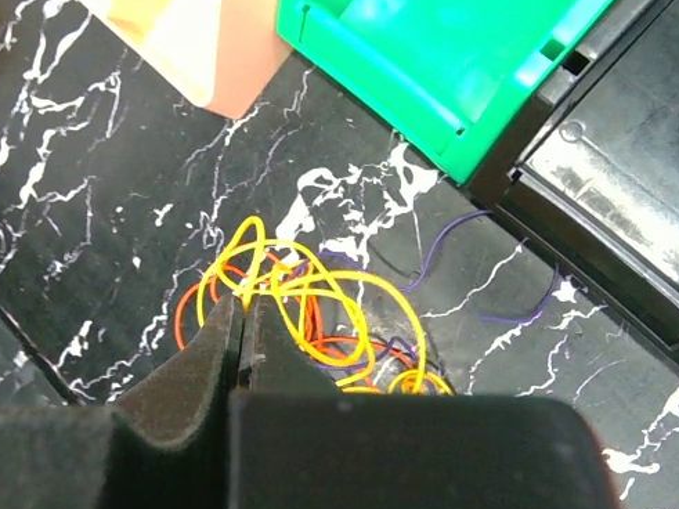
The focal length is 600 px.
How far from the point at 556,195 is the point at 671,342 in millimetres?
74

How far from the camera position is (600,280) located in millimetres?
258

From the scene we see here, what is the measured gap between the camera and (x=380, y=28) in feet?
1.014

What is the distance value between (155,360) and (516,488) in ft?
1.150

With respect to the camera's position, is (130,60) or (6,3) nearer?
(130,60)

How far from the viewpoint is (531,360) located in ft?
0.984

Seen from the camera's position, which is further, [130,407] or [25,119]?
[25,119]

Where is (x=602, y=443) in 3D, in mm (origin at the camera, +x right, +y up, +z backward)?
(121, -87, -293)

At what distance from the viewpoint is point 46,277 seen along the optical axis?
1.237ft

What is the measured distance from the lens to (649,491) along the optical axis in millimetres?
289

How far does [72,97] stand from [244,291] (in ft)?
0.563

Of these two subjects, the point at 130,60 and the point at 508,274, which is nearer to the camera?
the point at 508,274

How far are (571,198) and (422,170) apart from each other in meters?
0.075

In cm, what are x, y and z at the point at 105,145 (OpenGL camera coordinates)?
(-14.7, 6.8, -36.1)

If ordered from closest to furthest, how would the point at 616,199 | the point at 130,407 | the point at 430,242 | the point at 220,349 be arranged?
the point at 130,407, the point at 220,349, the point at 616,199, the point at 430,242

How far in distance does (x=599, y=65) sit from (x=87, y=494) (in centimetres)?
29.8

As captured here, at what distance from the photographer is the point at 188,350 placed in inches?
3.98

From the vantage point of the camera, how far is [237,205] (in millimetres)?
338

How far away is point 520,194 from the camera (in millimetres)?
257

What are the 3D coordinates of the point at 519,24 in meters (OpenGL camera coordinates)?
(0.085, 0.110, -0.293)

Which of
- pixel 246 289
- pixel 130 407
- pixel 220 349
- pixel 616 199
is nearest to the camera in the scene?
pixel 130 407

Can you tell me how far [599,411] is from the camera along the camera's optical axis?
0.961 feet
